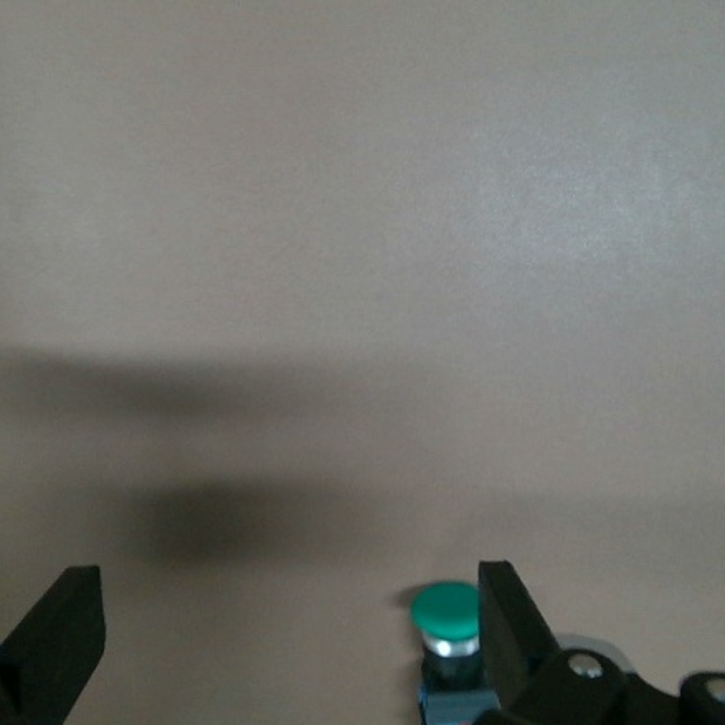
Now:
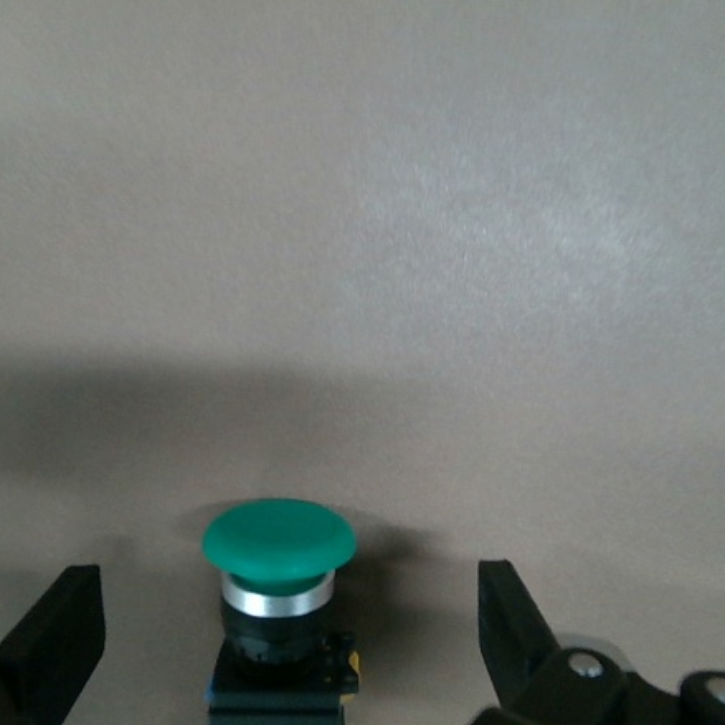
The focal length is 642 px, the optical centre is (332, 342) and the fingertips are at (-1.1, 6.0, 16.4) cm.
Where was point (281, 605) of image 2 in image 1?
[459, 648]
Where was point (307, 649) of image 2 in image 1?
[474, 670]
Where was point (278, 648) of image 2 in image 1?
[460, 671]
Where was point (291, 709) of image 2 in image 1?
[468, 701]
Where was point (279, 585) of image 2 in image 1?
[457, 638]
